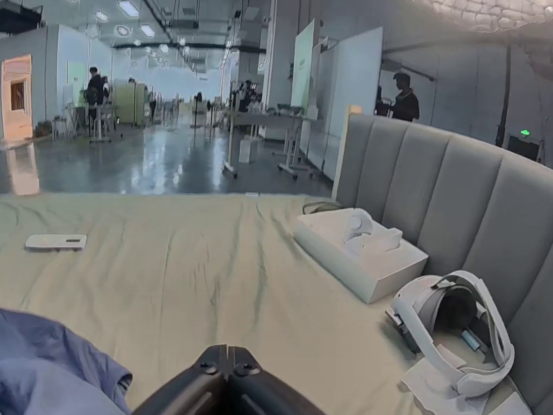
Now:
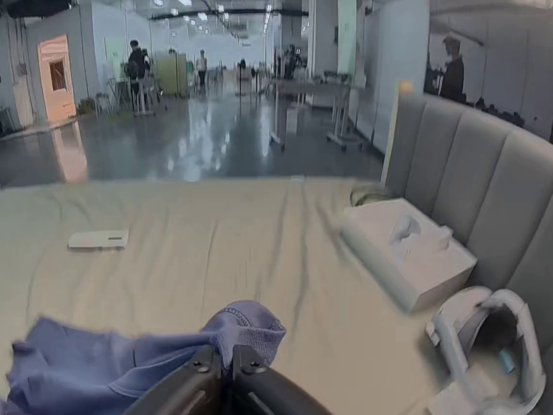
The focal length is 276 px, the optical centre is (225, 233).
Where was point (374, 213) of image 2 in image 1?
[326, 218]
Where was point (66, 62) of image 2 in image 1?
[27, 83]
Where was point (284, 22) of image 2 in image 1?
[241, 58]
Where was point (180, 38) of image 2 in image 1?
[140, 68]
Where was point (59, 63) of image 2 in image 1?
[20, 84]
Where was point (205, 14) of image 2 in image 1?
[167, 46]
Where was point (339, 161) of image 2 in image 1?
[290, 188]
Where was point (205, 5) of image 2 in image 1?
[168, 37]
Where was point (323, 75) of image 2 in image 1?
[277, 108]
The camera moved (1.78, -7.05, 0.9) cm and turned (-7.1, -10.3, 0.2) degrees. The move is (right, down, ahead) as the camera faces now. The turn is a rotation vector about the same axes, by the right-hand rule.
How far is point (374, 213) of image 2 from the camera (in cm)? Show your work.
In image 1: (326, 218)
Lens distortion: too large to triangulate
Estimated depth ~ 61.1 cm
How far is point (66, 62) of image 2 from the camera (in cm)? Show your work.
In image 1: (27, 83)
Lens distortion: too large to triangulate
Estimated depth ~ 542.0 cm
